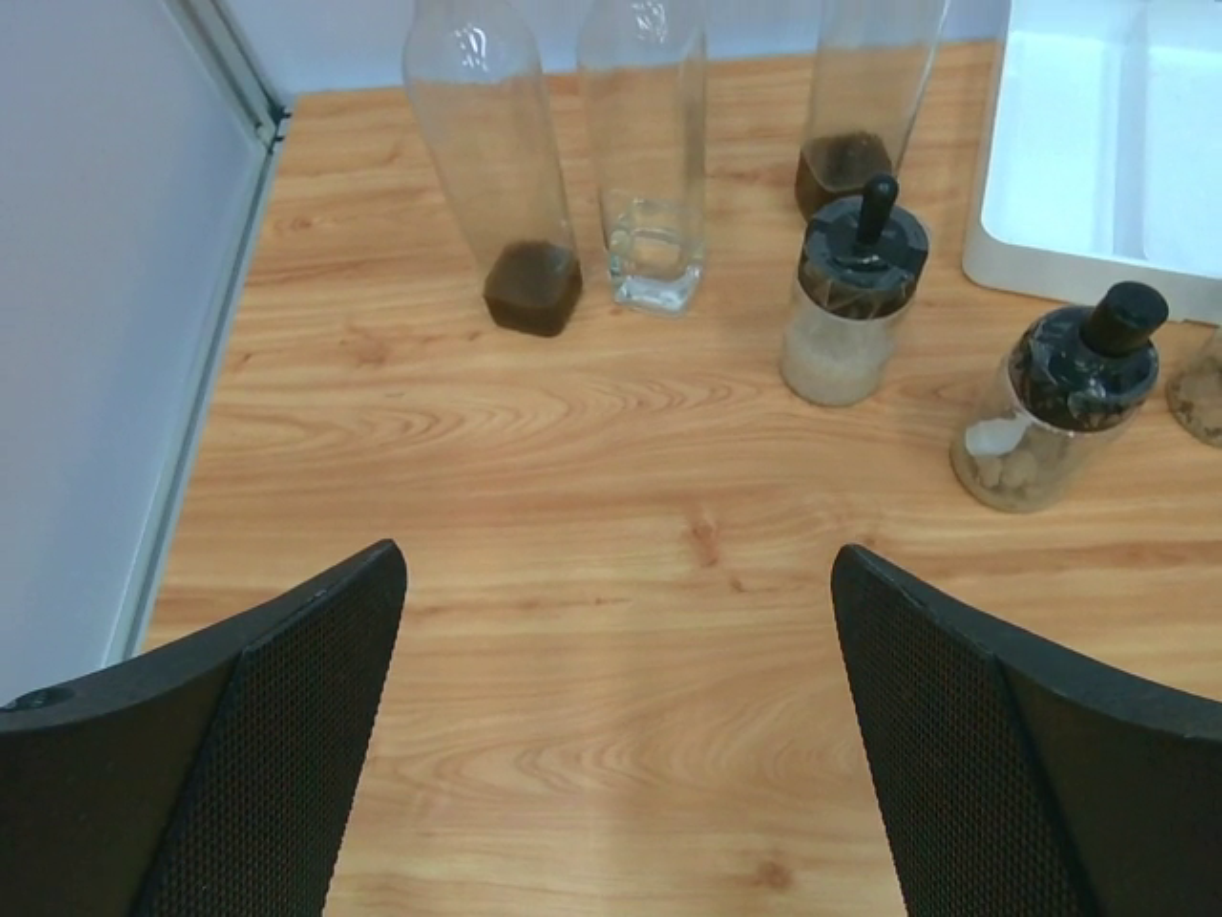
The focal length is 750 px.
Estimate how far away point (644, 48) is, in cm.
33.3
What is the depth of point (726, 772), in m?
0.367
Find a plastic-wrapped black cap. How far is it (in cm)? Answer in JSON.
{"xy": [1131, 314], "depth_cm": 30.0}
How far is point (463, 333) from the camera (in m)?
0.504
